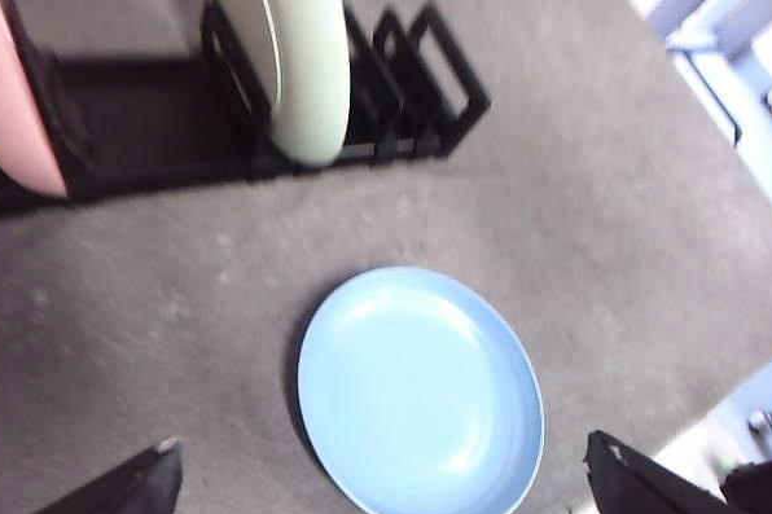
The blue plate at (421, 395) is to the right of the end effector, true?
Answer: Yes.
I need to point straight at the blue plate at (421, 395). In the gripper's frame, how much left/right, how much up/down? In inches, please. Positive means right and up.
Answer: (1.0, -5.7)
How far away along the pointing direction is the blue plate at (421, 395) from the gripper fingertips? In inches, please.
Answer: 11.5
